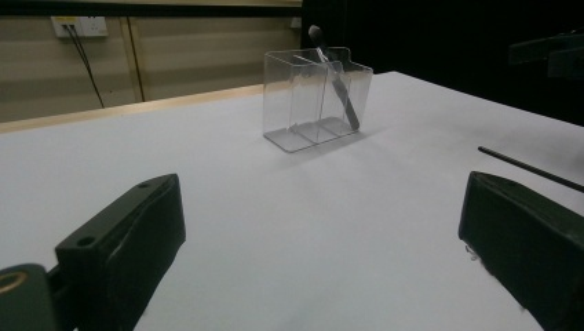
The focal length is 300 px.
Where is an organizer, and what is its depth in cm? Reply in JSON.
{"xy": [313, 97], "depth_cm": 32.5}
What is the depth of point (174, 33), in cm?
137.8
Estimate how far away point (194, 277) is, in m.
0.198
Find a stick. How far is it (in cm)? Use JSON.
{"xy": [529, 168], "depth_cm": 35.7}
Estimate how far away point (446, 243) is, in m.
0.242
